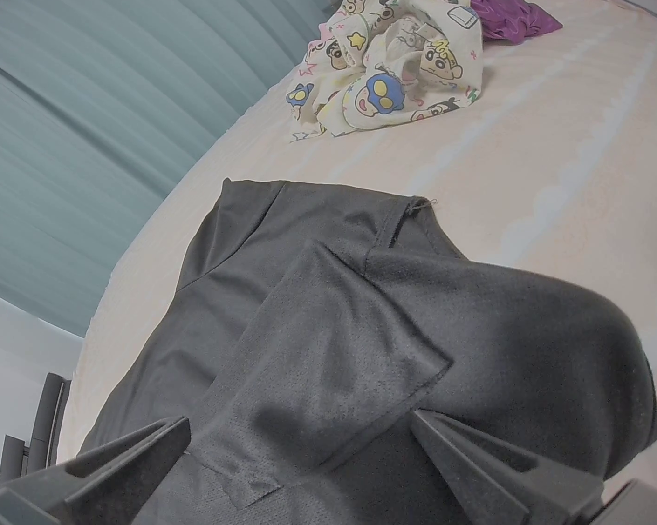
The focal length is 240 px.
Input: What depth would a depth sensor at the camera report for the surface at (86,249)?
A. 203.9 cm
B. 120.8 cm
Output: B
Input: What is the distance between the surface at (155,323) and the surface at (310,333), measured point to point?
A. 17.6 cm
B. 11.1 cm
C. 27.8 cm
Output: C
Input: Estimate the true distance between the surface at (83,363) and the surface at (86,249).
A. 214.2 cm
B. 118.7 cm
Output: B
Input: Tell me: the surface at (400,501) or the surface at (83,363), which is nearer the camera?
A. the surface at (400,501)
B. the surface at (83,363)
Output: A
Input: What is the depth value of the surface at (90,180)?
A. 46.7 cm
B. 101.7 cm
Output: B
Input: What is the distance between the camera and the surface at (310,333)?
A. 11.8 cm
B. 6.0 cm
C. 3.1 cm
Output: A
